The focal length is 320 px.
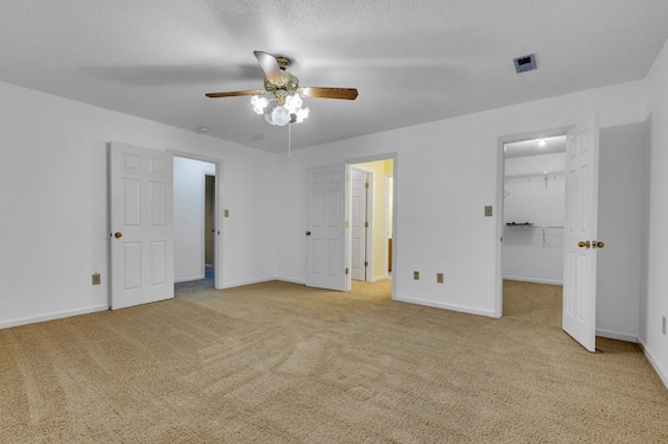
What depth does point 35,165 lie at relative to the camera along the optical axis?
3197 mm

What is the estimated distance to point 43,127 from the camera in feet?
10.7

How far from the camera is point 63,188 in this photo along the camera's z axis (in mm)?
3393

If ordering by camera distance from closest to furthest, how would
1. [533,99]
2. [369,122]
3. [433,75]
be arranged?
[433,75] → [533,99] → [369,122]

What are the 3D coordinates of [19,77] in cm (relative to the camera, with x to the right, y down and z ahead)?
(-294, -135, 290)

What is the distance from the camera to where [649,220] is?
2.75 m

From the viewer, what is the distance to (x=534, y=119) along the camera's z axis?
11.6 feet

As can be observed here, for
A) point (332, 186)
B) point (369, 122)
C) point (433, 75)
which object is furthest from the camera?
point (332, 186)

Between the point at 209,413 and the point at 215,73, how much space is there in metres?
2.63

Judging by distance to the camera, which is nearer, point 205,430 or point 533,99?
point 205,430

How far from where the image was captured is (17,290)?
306 centimetres

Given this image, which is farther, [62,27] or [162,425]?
[62,27]

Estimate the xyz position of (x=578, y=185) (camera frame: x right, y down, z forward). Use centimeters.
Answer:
(221, -33, 302)

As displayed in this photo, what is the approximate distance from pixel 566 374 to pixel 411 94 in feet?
8.92

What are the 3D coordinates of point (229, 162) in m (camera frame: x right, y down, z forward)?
(-1.69, -0.97, 5.14)

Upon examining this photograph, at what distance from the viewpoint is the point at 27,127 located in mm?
3153

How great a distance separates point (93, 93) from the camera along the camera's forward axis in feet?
10.7

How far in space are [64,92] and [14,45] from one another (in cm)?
94

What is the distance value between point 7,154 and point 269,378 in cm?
337

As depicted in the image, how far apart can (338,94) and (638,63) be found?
97.1 inches

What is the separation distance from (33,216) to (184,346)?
2.20 metres

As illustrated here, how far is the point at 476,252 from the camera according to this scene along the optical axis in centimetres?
385

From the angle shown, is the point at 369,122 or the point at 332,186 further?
the point at 332,186
